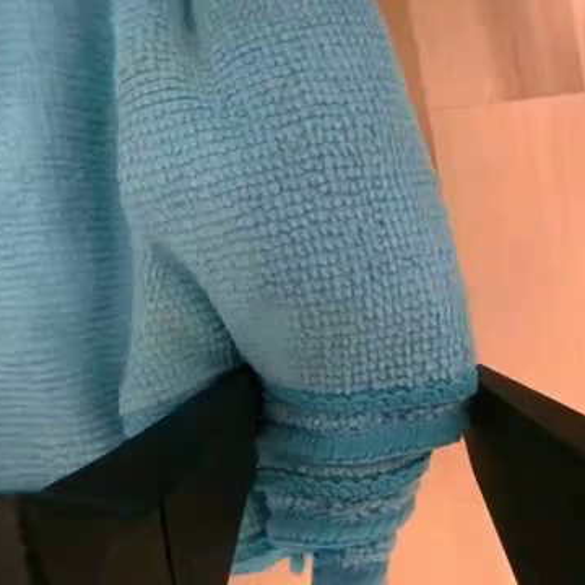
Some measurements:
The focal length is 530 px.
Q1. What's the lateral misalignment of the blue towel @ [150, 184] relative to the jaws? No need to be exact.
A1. Should be 0.04 meters to the left.

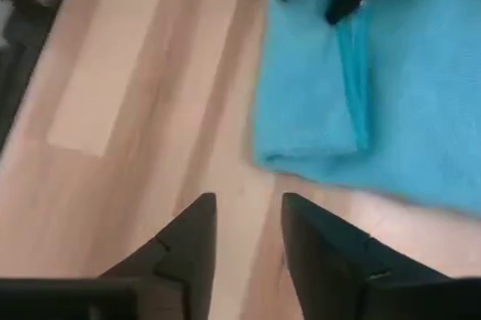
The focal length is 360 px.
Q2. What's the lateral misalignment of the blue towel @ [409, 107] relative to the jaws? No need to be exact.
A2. Should be 0.09 meters to the right.

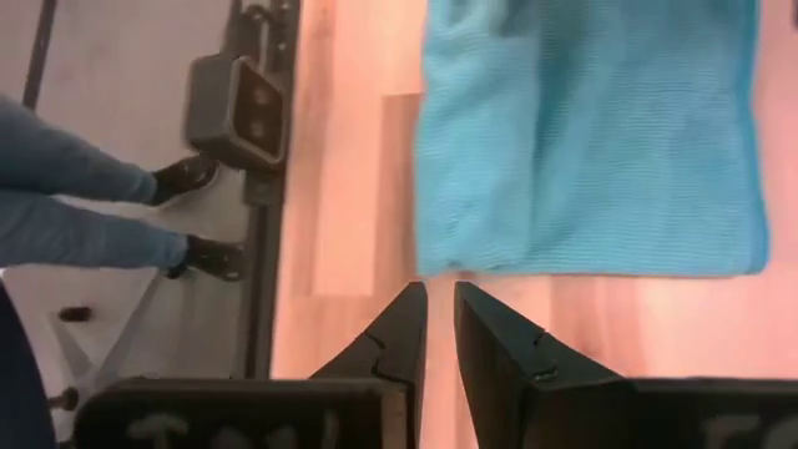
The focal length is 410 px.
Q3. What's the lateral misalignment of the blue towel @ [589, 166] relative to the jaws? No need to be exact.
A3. Should be 0.08 meters to the right.

